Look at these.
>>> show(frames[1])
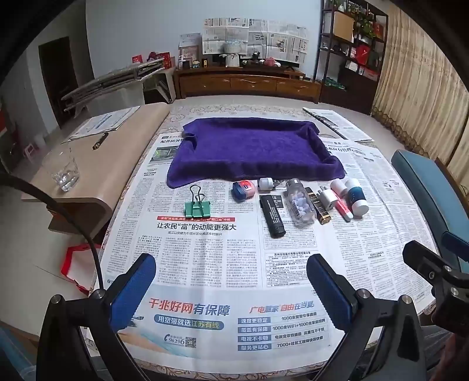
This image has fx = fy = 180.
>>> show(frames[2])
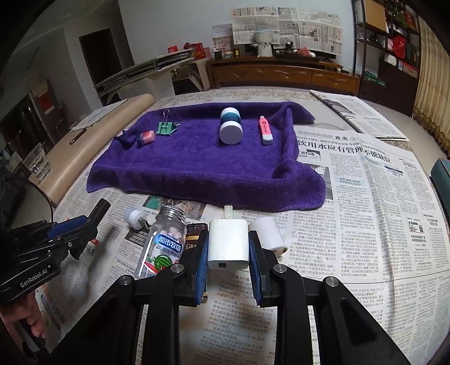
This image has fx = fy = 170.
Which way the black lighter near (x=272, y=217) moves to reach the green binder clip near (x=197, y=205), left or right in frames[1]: left.
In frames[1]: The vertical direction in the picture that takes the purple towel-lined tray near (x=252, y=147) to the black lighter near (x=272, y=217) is down.
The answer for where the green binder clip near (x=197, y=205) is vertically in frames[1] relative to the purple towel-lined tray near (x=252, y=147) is down.
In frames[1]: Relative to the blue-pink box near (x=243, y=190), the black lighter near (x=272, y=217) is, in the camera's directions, 0.048 m to the right, 0.044 m down and 0.026 m back.
